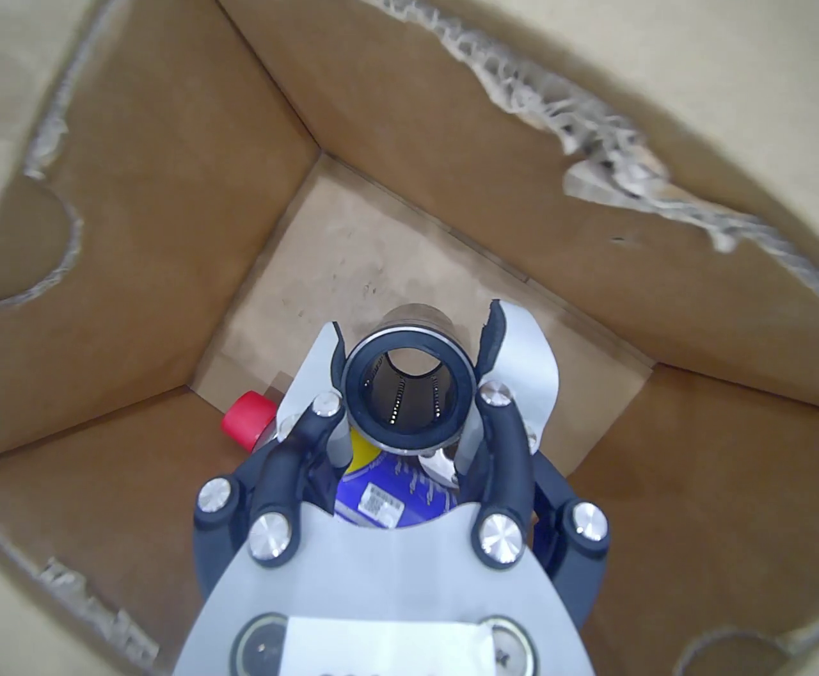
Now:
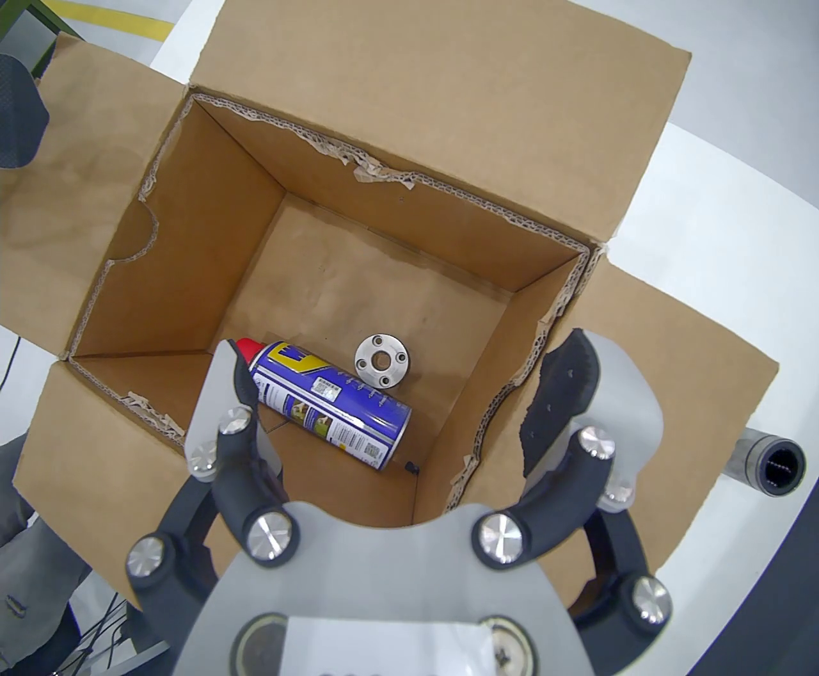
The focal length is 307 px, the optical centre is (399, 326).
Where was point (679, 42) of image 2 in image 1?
out of view
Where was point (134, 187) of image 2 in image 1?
[14, 145]
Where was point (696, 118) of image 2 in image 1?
out of view
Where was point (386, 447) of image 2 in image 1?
hidden
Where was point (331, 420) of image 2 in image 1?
hidden
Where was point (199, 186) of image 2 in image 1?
[169, 137]
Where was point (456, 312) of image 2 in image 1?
[570, 379]
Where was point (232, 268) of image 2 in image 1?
[228, 273]
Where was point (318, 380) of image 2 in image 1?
[370, 490]
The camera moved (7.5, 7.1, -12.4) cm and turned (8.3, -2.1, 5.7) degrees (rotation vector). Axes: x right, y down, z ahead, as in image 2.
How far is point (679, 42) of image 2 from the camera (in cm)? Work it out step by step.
Match in image 1: out of view, so can't triangulate
Depth by eye: about 31.4 cm
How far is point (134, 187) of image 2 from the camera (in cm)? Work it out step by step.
Match in image 1: (14, 145)
Lens distortion: too large to triangulate
Depth by eye: about 21.5 cm
